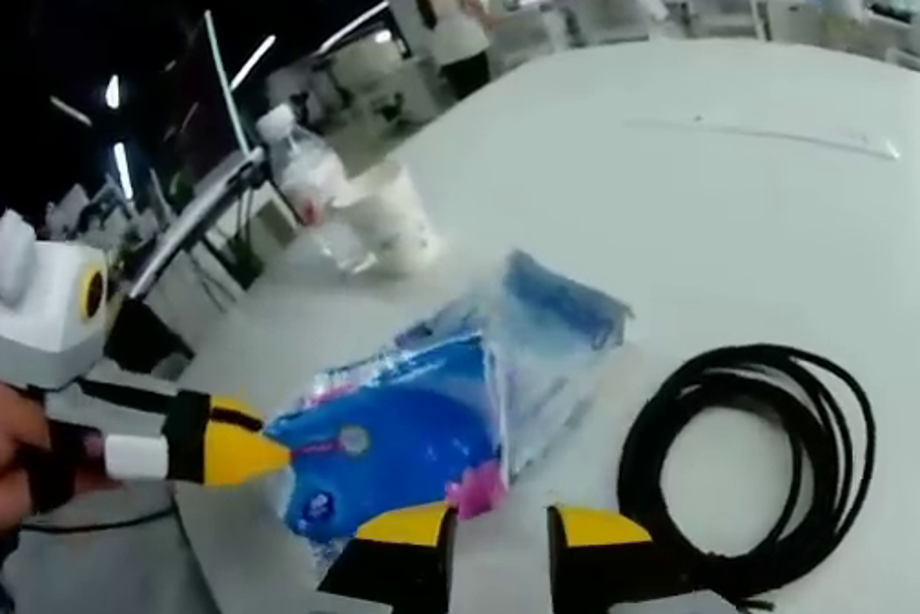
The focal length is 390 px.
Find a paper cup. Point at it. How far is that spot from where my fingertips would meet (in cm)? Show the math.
Where the fingertips would meet: pixel (522, 478), depth ≈ 12.8 cm
Paper cup: pixel (383, 208), depth ≈ 26.8 cm
Ahead = object depth - fingertip depth = 26.8 - 12.8 = 14.0 cm
Right of the fingertips ≈ -9.0 cm
Down from the fingertips ≈ -13.8 cm
Total distance = sqrt(ahead^2 + right^2 + down^2) = sqrt(14.0^2 + (-9.0)^2 + (-13.8)^2) = 21.6 cm
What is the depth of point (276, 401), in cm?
27.5
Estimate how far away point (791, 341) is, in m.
0.151
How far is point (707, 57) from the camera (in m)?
0.497
